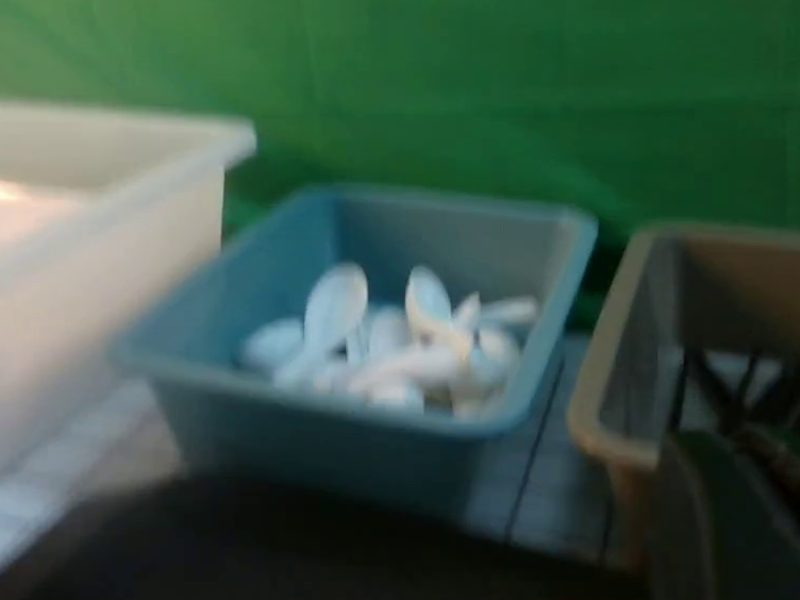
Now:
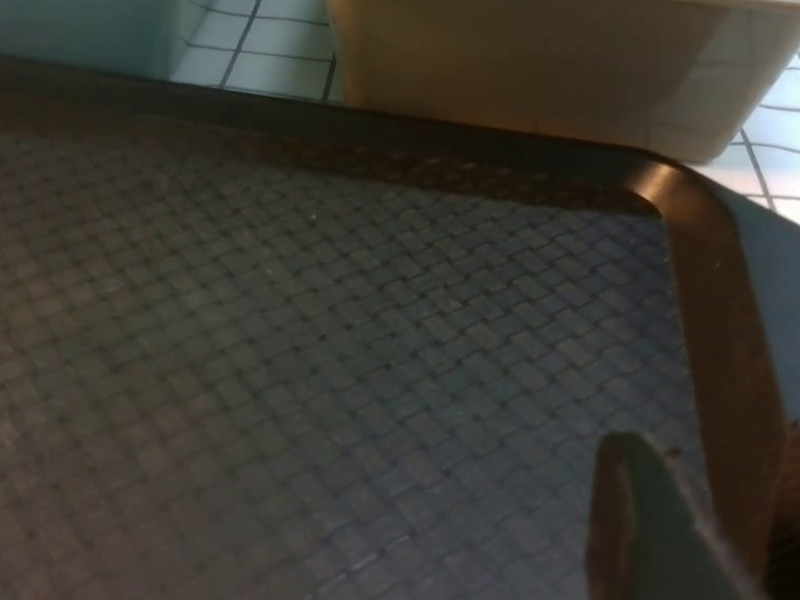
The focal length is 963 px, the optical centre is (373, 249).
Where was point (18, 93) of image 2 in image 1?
[342, 536]
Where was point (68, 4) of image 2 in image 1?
[389, 469]
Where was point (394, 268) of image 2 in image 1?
out of view
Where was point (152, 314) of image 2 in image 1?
out of view
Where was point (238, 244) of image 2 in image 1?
out of view
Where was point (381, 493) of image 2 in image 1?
out of view
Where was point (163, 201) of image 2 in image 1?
out of view
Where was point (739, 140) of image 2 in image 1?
out of view
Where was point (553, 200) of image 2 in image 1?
out of view
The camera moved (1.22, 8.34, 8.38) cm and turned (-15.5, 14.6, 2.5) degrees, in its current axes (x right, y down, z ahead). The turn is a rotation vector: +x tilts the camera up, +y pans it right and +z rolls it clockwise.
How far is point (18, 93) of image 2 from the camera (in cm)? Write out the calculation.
In image 1: (342, 536)
Lens distortion: small
With the camera's turn undone = (342, 536) rotated by (15.5, -14.6, -2.5) degrees = (101, 278)
Shift in y = 278 - 93 = 185 px
Pixels from centre = 278 - 249 = 29 px
Depth = (focal length * move down - pixels from centre * move ahead) / shift = (963 * 8.34 - 29 * 8.38) / 185 = (8031.42 - 243.02) / 185 = 7788.4 / 185 = 42.1 cm
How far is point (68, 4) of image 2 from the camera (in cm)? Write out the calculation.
In image 1: (389, 469)
Lens distortion: small
With the camera's turn undone = (389, 469) rotated by (15.5, -14.6, -2.5) degrees = (144, 210)
Shift in y = 210 - 4 = 206 px
Pixels from centre = 210 - 249 = -39 px
Depth = (focal length * move down - pixels from centre * move ahead) / shift = (963 * 8.34 - (-39) * 8.38) / 206 = (8031.42 - (-326.82)) / 206 = 8358.24 / 206 = 40.6 cm
